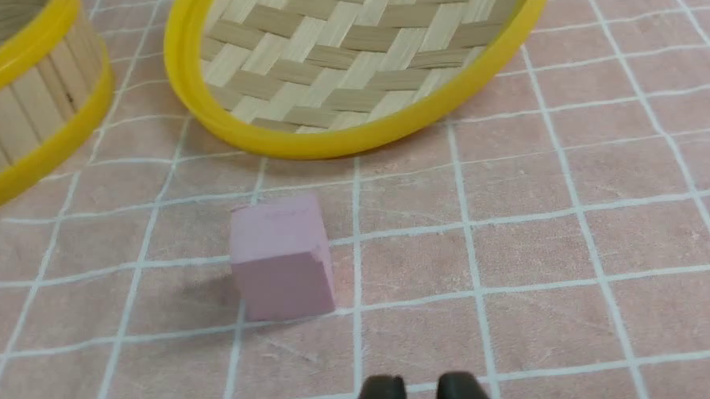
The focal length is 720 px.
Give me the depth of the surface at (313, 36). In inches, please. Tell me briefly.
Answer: About 17.1 inches.
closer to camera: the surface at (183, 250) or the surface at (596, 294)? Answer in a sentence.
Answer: Pretty sure it's the surface at (596, 294).
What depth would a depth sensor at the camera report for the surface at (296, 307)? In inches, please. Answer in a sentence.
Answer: The camera is 11.2 inches from the surface at (296, 307).
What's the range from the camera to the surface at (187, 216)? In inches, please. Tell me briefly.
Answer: Maybe 13.8 inches.
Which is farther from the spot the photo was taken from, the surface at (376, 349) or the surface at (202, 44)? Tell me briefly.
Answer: the surface at (202, 44)
